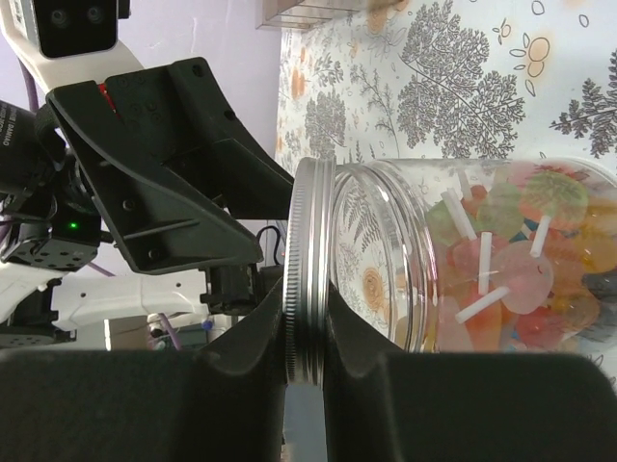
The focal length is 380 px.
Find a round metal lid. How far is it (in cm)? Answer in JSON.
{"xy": [308, 269], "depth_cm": 10.4}
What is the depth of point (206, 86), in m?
0.223
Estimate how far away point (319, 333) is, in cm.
10.7
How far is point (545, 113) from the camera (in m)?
0.163
